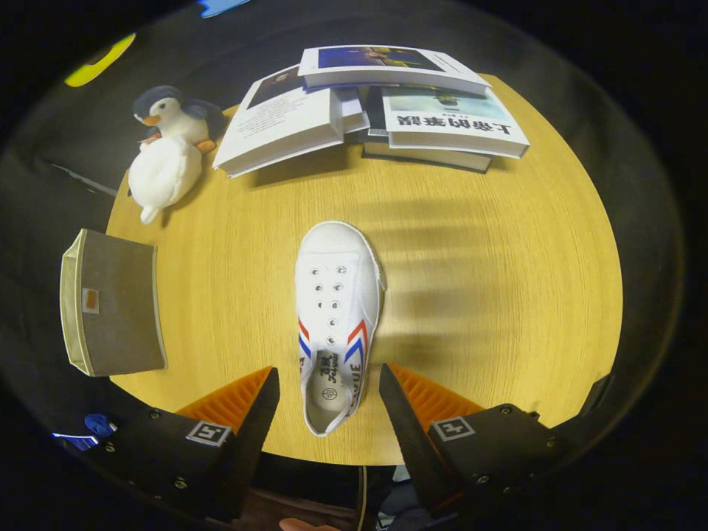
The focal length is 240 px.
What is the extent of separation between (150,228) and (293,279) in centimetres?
39.6

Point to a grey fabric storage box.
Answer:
[110, 302]

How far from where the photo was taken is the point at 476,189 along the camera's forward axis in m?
0.265

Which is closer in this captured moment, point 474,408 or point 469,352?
point 474,408

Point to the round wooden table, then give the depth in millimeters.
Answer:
[498,295], 229 millimeters

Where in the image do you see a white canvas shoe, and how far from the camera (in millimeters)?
(335, 317), 209 millimeters

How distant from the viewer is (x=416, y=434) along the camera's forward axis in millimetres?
71

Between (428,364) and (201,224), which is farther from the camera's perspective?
(201,224)

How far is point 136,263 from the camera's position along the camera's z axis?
0.297 metres

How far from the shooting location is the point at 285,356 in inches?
10.00

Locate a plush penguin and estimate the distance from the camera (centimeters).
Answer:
(184, 125), 27.9 centimeters

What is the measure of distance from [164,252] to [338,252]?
35.3cm

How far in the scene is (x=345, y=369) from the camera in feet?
0.636

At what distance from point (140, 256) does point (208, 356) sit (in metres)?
0.261

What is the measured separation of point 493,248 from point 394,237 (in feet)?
0.398

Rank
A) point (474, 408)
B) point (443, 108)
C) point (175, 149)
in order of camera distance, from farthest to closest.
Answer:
point (175, 149), point (443, 108), point (474, 408)

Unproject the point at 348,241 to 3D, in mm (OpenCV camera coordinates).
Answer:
(-5, -27, 232)

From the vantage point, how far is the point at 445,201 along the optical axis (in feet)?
0.881

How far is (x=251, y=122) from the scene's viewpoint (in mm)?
238

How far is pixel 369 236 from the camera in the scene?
0.274 metres

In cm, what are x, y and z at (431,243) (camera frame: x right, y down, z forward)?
(8.8, -2.8, 25.9)
